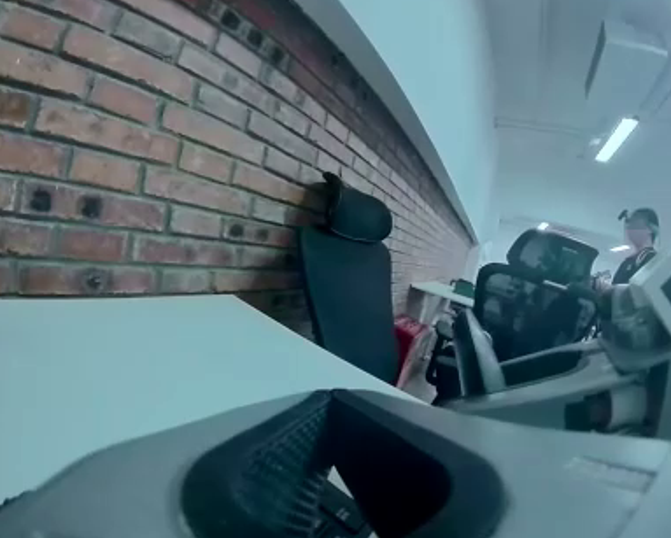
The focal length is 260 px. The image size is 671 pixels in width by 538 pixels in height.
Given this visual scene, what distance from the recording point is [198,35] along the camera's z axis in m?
0.347

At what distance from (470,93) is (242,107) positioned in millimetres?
1619

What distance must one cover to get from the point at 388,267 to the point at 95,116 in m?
0.867

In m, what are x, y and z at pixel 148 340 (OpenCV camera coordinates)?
(-0.253, 0.099, 0.305)

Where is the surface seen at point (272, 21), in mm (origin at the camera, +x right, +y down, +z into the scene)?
(-133, -545, 443)

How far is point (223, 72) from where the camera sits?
0.415 m

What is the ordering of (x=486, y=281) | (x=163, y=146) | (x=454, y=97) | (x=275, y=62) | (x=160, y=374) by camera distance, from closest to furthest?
(x=160, y=374), (x=163, y=146), (x=275, y=62), (x=486, y=281), (x=454, y=97)

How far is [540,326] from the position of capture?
2.829 feet

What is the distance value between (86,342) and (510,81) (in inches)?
146.87

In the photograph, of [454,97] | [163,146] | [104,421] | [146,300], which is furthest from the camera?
[454,97]

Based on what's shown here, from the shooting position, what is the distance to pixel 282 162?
0.609 metres

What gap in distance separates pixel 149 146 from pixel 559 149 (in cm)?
433.7

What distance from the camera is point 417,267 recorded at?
5.923 ft

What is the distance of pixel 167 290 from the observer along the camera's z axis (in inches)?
18.01

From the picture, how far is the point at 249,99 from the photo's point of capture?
48.1 centimetres

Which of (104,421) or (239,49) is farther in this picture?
(239,49)

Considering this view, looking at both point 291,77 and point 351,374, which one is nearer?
point 351,374

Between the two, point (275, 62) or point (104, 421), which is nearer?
point (104, 421)

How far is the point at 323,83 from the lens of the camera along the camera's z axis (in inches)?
24.76

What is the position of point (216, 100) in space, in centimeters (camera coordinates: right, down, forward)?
(-22.5, -32.3, 42.6)

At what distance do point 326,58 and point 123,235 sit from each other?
661 millimetres

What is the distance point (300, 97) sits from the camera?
23.12 inches

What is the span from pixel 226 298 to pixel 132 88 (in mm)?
437
